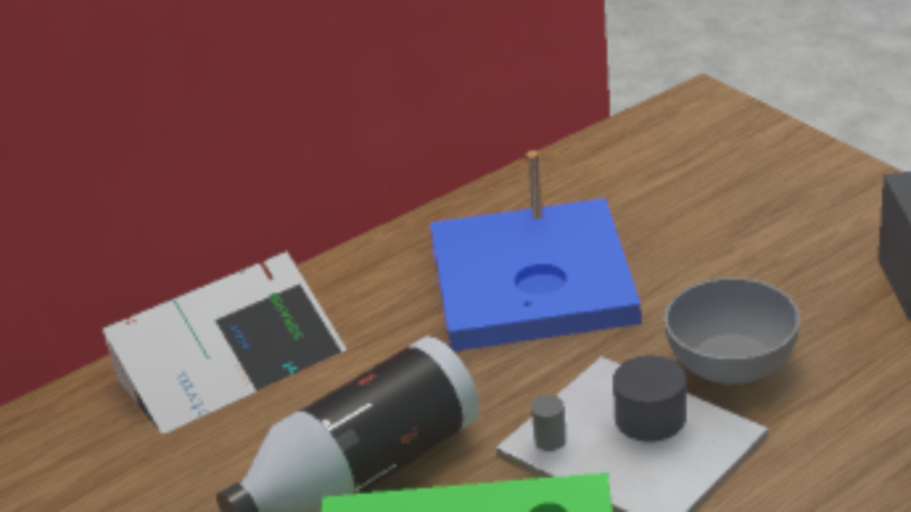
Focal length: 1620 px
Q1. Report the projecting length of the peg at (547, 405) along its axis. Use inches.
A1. 1.2 in

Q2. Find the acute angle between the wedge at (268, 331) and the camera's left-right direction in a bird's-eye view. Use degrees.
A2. 32°

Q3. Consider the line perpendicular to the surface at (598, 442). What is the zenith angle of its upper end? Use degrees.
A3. 0°

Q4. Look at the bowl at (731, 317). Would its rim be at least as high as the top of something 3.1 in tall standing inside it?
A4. no

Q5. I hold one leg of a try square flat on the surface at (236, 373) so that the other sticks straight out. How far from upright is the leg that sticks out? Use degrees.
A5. 31°

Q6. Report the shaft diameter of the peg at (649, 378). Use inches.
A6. 2.0 in

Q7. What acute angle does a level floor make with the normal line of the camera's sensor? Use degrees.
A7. 34°

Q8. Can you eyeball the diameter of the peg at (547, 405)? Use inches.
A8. 0.9 in

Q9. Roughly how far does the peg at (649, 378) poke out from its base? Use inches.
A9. 1.4 in

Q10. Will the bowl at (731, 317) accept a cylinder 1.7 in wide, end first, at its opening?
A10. yes

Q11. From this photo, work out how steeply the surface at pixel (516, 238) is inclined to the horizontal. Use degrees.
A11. 0°

